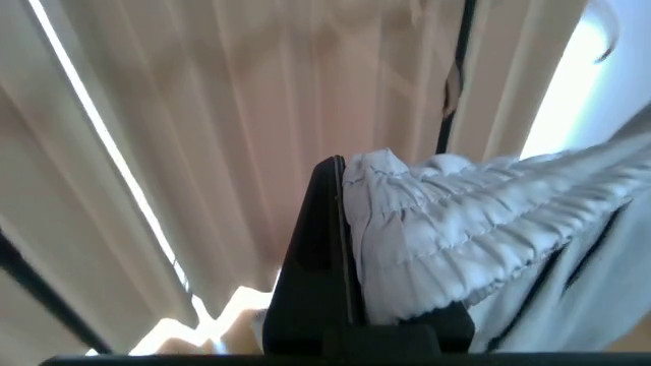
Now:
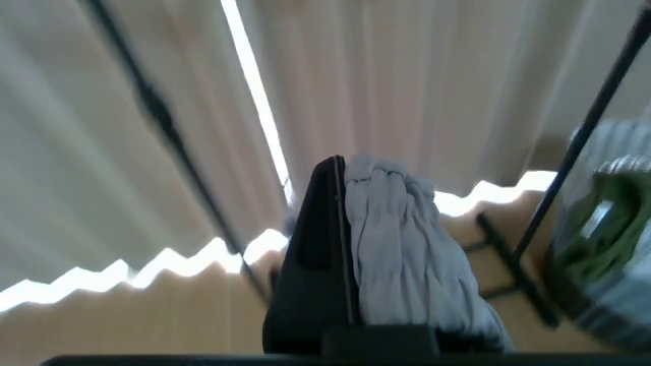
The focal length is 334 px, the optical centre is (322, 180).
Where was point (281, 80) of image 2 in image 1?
[154, 159]
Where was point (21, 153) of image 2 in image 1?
out of view
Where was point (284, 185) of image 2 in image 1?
[173, 264]
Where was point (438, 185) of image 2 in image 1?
hidden
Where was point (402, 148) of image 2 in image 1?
[290, 211]
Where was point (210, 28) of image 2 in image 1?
[63, 114]
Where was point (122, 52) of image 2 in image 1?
out of view
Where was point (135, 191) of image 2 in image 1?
out of view
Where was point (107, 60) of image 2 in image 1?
out of view
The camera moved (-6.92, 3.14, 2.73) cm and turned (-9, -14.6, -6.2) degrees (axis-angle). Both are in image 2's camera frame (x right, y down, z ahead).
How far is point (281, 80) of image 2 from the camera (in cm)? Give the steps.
Same point in image 1: (154, 159)
Lens distortion: small
Without the rotation = (154, 159) rotated by (9, 14.6, 6.2) degrees = (253, 97)
Disparity in x = 253 − 281 = -28 px
Pixels from centre = 253 − 322 = -69 px
Depth = (focal length × move right − pixels from centre × move ahead) ÷ disparity = (334 × (-6.92) − (-69) × 2.73) ÷ (-28) = (-2311.28 − (-188.37)) ÷ (-28) = -2122.91 ÷ (-28) = 75.8 cm
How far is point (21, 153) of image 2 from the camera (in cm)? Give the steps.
Same point in image 1: out of view, so can't triangulate
Estimated depth ≈ 77.5 cm
